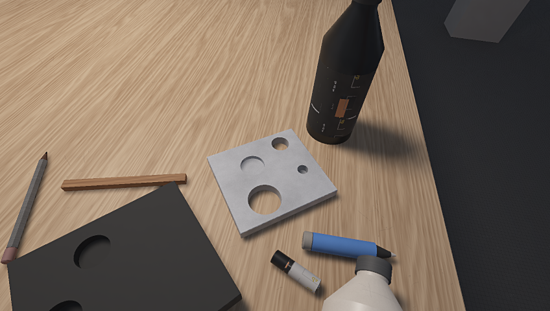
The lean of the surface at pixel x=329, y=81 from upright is 0°.
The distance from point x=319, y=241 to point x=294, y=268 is 0.036 meters.
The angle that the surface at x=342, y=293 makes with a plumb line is 27°.
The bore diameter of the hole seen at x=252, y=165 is 0.030 meters.
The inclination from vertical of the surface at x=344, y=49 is 29°.
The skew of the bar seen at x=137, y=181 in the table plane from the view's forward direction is 81°.
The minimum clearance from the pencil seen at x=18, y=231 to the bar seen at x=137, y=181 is 0.027 meters.
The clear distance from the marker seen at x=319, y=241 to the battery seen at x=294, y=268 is 0.015 meters.
